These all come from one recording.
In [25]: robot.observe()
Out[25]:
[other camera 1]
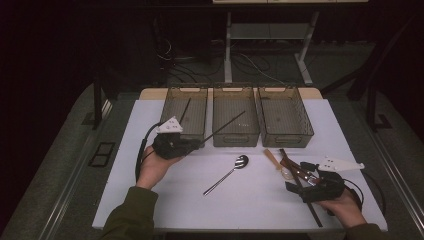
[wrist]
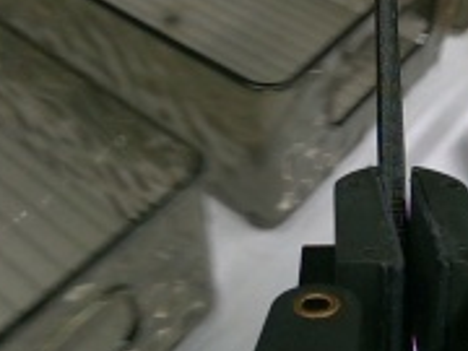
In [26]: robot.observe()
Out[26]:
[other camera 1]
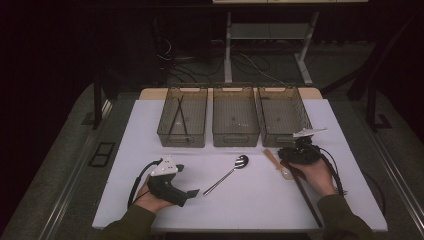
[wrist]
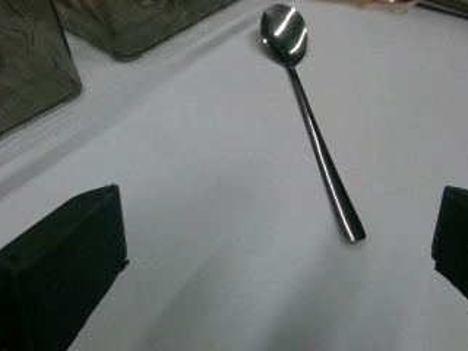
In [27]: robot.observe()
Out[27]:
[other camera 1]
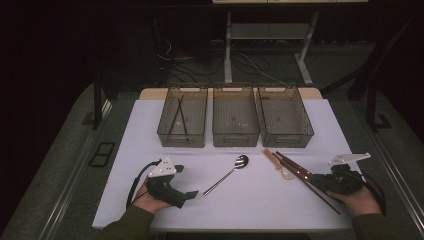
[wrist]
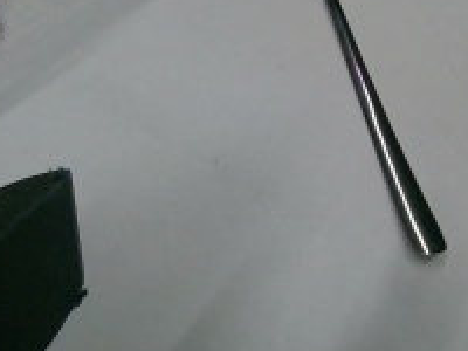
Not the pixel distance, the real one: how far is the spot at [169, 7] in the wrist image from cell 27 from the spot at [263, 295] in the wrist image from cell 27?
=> 12.7 cm
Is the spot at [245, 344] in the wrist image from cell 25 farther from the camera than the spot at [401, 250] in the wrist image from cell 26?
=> yep
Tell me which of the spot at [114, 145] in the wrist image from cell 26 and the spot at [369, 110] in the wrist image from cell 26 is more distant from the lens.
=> the spot at [369, 110] in the wrist image from cell 26
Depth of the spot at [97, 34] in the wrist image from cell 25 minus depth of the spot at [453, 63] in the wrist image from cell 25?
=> -7.4 cm
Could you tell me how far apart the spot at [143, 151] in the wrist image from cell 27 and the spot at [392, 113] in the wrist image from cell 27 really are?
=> 8.8 cm
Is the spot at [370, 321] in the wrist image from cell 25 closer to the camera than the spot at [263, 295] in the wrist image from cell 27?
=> yep
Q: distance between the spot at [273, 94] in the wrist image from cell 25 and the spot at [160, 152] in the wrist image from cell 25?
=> 3.8 cm
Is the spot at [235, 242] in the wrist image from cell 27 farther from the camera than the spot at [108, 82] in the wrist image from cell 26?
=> nope
